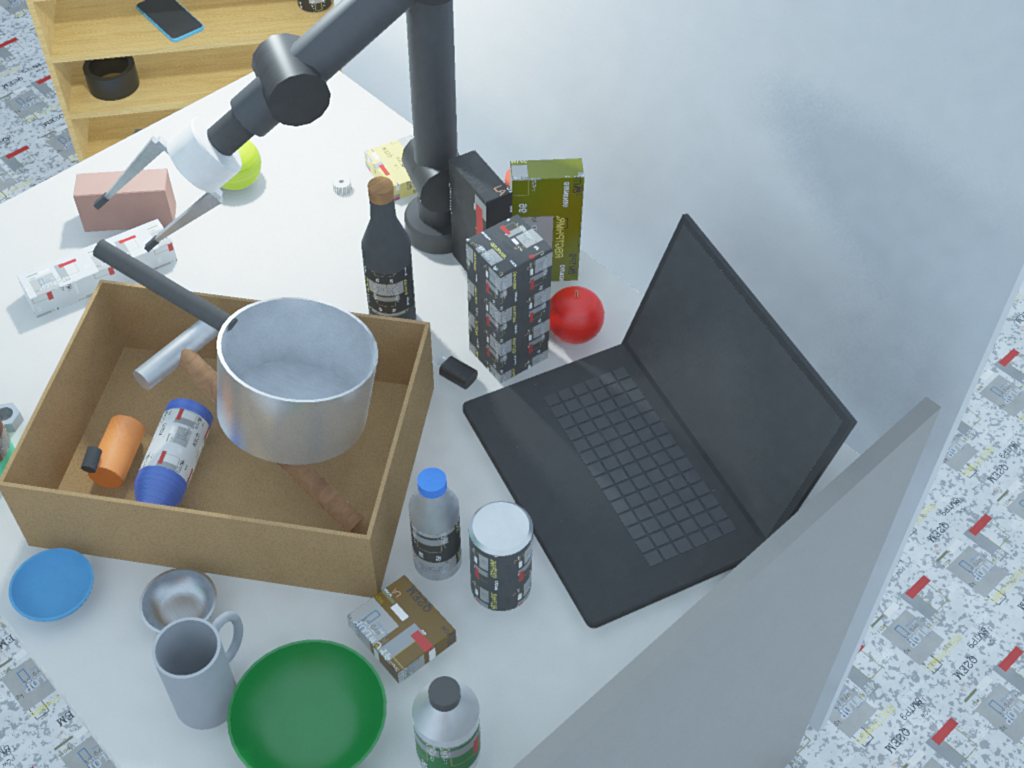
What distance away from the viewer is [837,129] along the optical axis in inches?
55.22

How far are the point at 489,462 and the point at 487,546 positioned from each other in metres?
0.23

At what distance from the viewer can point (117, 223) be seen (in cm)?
177.7

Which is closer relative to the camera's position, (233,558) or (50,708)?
(233,558)

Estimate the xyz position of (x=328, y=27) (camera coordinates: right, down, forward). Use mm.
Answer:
(-203, -395, 1459)

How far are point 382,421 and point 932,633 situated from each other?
119.3cm

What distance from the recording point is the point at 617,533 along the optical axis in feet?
4.83

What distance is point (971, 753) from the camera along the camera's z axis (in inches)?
84.46

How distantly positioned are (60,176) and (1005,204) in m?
1.26

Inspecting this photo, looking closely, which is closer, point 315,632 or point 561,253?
point 315,632

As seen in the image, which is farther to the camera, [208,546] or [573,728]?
[208,546]

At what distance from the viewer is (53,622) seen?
4.631ft

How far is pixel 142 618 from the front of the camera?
138.9cm

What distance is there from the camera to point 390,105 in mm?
2099

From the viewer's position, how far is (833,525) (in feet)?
4.57

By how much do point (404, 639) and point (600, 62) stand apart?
75.2cm

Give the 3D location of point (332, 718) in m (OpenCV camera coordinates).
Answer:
(-0.182, 0.340, 1.340)
